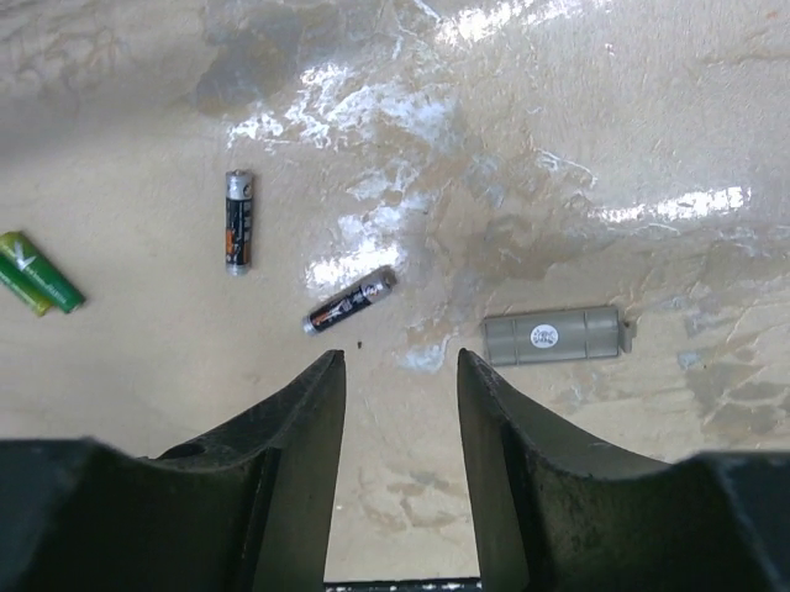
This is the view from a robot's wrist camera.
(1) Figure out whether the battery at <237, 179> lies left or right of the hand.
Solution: left
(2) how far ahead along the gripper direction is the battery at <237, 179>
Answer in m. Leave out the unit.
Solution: 0.077
